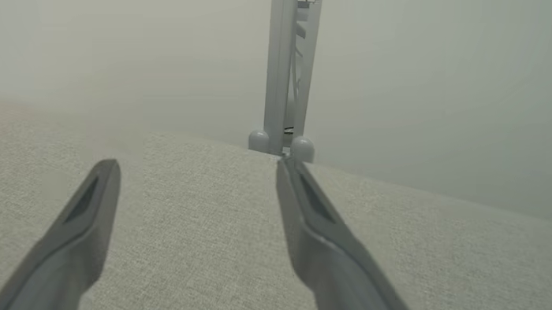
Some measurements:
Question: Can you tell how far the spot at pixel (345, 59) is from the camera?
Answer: 0.617m

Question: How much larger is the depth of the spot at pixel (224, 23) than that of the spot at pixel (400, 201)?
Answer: 0.266m

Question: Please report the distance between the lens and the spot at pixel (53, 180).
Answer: 0.323m

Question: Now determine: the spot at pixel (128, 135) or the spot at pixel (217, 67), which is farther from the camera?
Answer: the spot at pixel (217, 67)

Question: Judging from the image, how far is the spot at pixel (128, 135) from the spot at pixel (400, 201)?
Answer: 0.282m

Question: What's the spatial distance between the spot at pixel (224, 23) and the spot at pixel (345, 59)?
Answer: 0.201m

